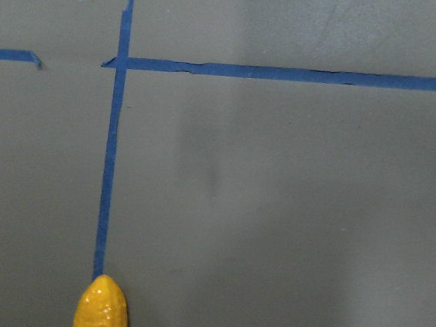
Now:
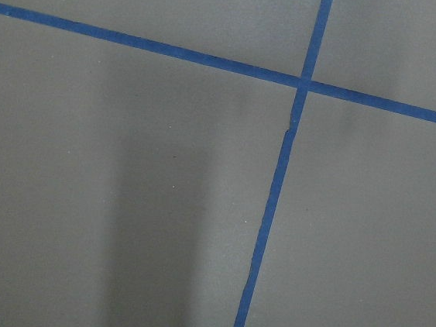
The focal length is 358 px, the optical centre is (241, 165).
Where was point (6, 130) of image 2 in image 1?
[258, 211]
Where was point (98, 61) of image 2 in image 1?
[366, 114]
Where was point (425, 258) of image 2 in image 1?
out of view
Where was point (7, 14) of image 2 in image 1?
[248, 77]
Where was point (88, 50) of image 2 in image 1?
[352, 103]
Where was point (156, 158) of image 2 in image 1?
out of view
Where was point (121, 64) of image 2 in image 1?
[397, 113]
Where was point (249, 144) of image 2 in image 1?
out of view
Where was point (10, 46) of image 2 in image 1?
[255, 113]
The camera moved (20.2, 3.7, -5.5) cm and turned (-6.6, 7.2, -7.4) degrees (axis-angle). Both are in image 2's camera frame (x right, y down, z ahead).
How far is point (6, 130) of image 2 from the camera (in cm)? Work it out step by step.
Same point in image 1: (258, 211)
Lens distortion: small
Without the rotation = (258, 211) rotated by (6.6, -7.2, 7.4) degrees = (210, 169)
Shift in x = 210 - 6 = 204 px
Pixels from centre = 210 - 241 = -31 px
Depth = (focal length * move right - pixels from centre * move ahead) / shift = (358 * 20.2 - (-31) * (-5.5)) / 204 = (7231.6 - 170.5) / 204 = 7061.1 / 204 = 34.6 cm
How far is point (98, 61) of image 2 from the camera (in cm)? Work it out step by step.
Same point in image 1: (366, 114)
Lens distortion: small
Without the rotation = (366, 114) rotated by (6.6, -7.2, 7.4) degrees = (327, 87)
Shift in x = 327 - 98 = 229 px
Pixels from centre = 327 - 241 = 86 px
Depth = (focal length * move right - pixels from centre * move ahead) / shift = (358 * 20.2 - 86 * (-5.5)) / 229 = (7231.6 - (-473)) / 229 = 7704.6 / 229 = 33.6 cm
